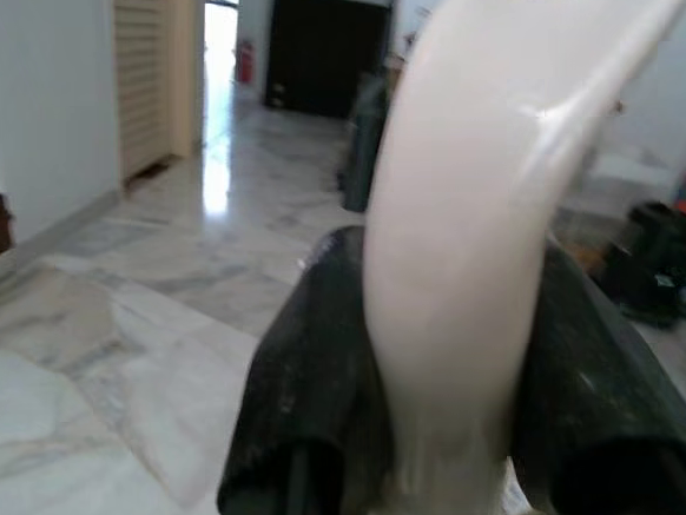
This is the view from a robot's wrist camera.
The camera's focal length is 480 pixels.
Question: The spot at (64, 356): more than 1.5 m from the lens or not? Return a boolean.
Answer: false

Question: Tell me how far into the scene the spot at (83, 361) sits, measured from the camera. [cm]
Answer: 114.5 cm

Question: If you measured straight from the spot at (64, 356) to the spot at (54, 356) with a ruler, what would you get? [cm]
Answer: 2.0 cm

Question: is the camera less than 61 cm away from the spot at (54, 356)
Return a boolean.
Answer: false

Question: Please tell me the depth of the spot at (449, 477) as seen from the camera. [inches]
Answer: 2.6 in

